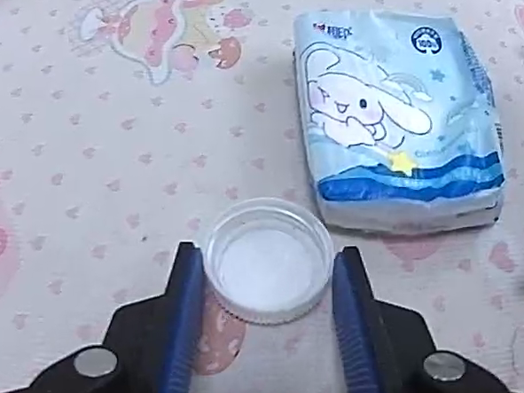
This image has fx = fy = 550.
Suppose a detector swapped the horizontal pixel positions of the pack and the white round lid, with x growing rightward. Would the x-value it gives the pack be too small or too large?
too small
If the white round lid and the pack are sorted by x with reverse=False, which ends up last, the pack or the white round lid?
the pack
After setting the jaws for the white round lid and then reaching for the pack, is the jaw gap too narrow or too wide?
too narrow
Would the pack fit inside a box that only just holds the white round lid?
no
